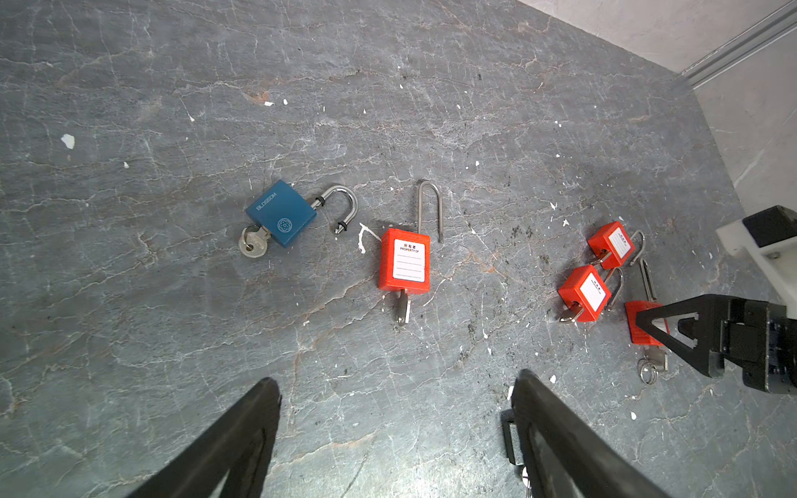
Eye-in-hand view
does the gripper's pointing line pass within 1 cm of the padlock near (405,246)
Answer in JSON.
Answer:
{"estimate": false}
